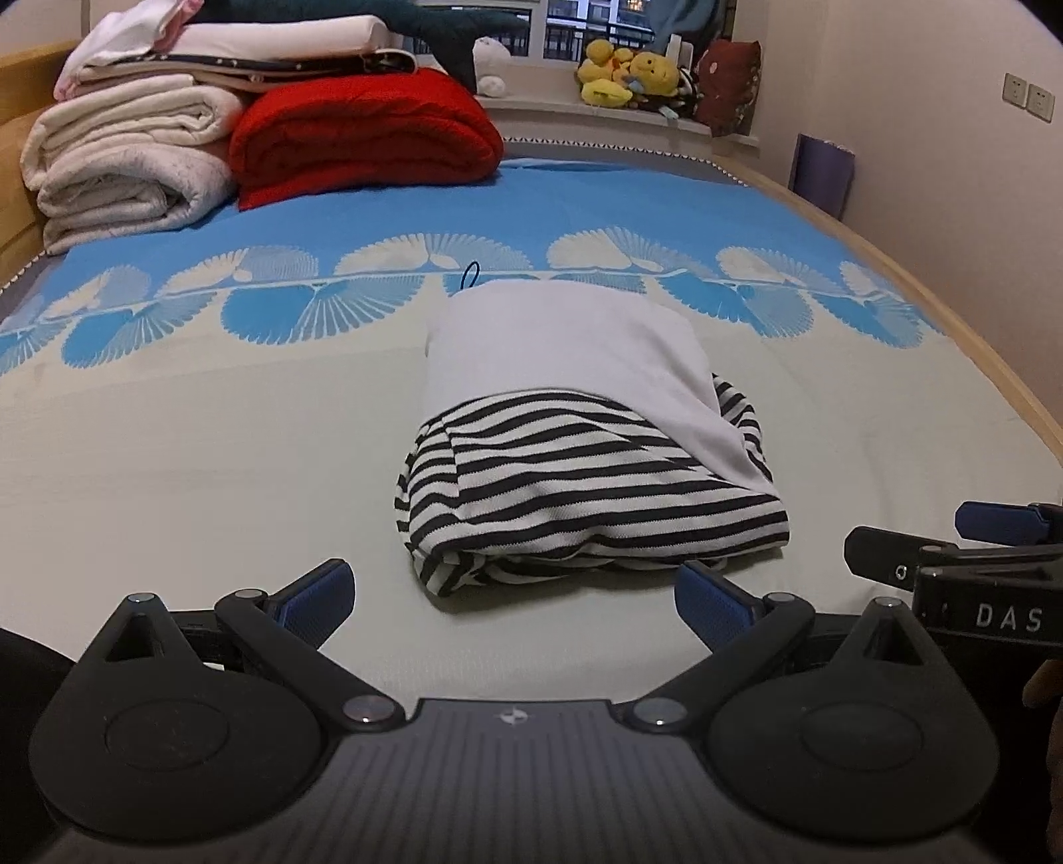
Which side edge, left or right, would the red cloth at (359,130) leave the frame through if it took the longest horizontal path out?
Right.
If a lid made to fit the red cloth at (359,130) were put over the striped garment at (533,484), would it be too small?
No.
Held up at the same distance, which would hide a smaller area of the wall behind it, the red cloth at (359,130) or the striped garment at (533,484)?
The striped garment.
